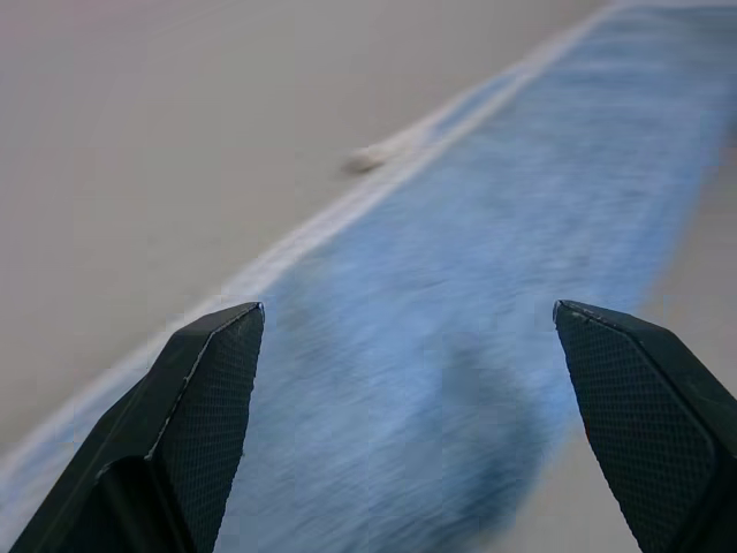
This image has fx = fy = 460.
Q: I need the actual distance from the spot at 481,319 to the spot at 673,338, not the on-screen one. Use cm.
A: Just about 6.3 centimetres.
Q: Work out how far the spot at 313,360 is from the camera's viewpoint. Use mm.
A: Its depth is about 122 millimetres.
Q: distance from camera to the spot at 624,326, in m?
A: Close to 0.079 metres.
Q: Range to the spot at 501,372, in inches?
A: The spot at 501,372 sits about 4.9 inches away.
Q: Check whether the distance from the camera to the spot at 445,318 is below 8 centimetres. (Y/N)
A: N
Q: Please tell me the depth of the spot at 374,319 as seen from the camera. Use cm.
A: It's about 13.0 centimetres away.
